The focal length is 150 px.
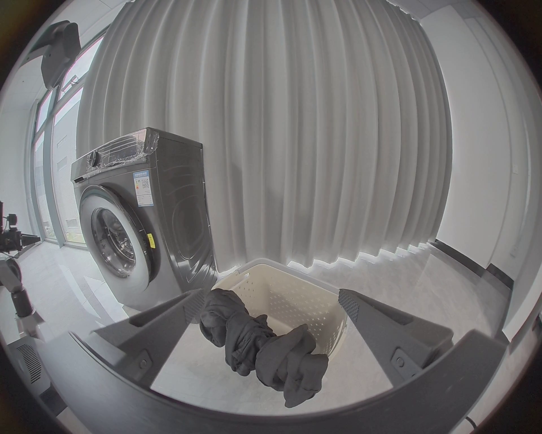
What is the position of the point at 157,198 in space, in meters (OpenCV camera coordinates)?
(-0.352, -0.058, 0.385)

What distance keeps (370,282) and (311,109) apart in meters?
1.146

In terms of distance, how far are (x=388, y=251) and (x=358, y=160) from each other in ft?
2.892

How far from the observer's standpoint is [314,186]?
0.831m

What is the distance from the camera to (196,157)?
2.095 feet

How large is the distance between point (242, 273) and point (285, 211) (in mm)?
463

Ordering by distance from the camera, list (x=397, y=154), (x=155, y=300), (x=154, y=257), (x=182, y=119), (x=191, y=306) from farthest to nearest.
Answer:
(x=397, y=154) > (x=182, y=119) > (x=155, y=300) > (x=154, y=257) > (x=191, y=306)

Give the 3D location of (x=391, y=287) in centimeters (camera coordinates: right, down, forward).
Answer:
(79.8, 46.9, 74.4)

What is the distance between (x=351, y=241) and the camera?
3.313 feet

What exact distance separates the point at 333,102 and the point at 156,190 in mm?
990

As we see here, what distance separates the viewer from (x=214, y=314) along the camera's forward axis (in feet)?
1.036

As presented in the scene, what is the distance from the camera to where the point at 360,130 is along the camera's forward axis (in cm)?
75.2

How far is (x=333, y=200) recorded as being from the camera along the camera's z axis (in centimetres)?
90.1

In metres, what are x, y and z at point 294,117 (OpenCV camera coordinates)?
(0.131, -0.552, 0.714)

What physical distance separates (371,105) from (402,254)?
50.19 inches

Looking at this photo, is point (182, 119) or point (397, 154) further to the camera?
point (397, 154)

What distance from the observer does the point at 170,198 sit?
451 millimetres

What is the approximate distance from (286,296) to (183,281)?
16.45 inches

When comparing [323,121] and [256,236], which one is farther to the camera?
[256,236]

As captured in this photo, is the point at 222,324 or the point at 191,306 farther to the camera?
the point at 222,324

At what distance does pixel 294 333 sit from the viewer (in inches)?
10.85

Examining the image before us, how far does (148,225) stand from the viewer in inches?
15.53

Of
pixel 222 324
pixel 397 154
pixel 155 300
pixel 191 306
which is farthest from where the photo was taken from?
pixel 397 154
